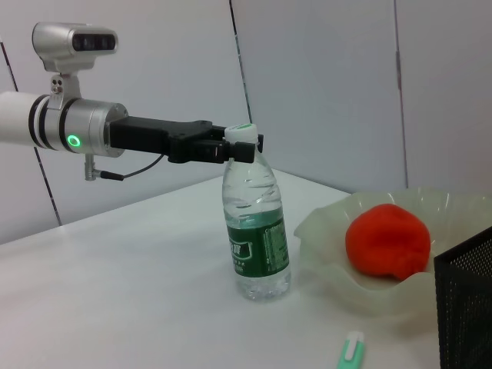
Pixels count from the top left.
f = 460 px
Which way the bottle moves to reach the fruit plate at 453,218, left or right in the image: right.
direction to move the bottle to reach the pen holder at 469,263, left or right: right
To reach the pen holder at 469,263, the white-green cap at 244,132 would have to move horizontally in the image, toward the right.
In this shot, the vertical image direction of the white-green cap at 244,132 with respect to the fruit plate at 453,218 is up.
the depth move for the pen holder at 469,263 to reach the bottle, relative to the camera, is farther
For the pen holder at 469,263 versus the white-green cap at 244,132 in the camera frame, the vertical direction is down.
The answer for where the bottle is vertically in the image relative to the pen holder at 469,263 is up.
